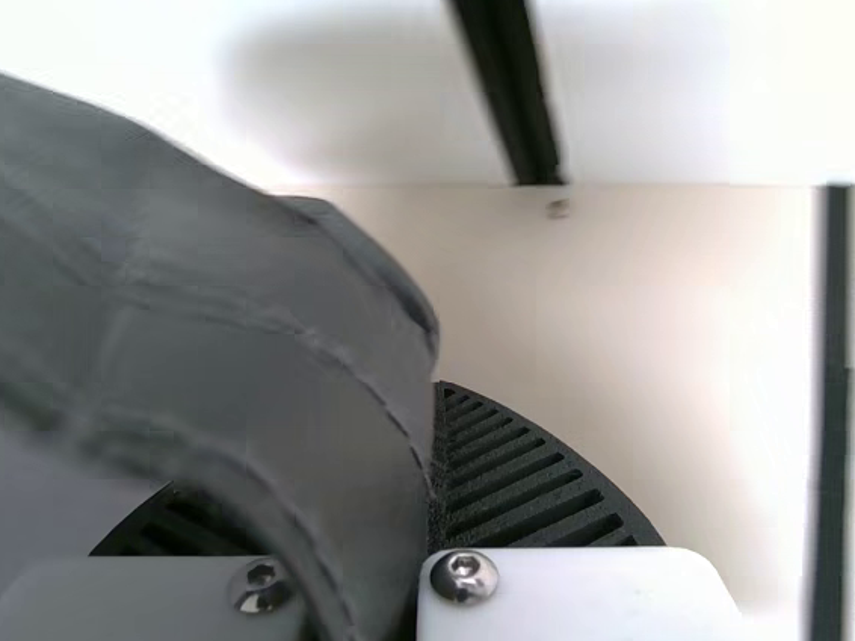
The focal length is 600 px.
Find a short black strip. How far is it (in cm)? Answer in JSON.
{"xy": [494, 21], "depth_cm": 29.1}
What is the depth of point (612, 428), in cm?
36.5
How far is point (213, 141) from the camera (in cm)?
44.7
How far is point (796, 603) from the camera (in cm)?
31.0
